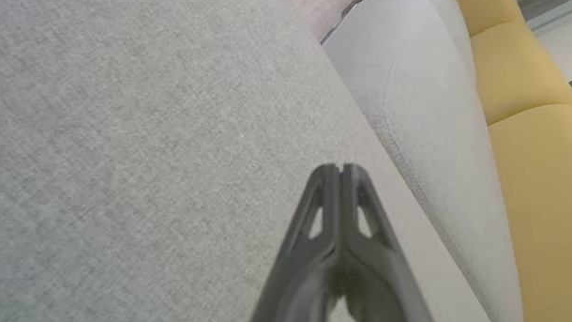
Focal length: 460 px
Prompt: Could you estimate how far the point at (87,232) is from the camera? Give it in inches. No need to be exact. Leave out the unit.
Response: 6

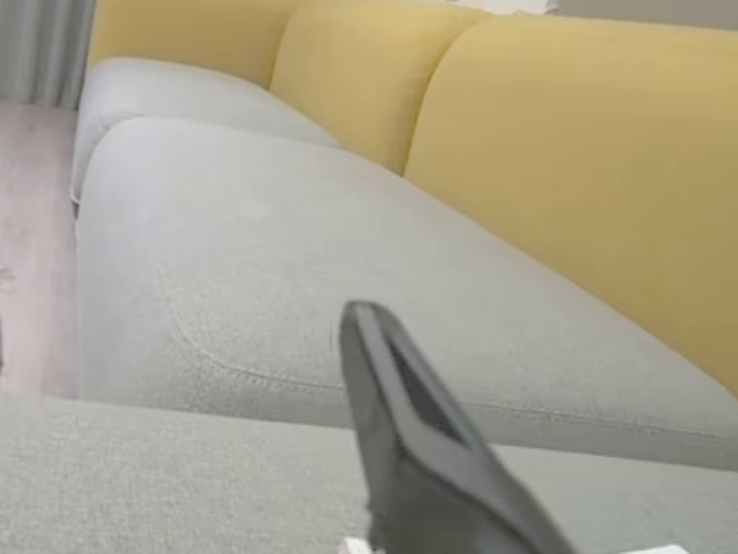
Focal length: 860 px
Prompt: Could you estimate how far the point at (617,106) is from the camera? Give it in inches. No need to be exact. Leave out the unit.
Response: 47

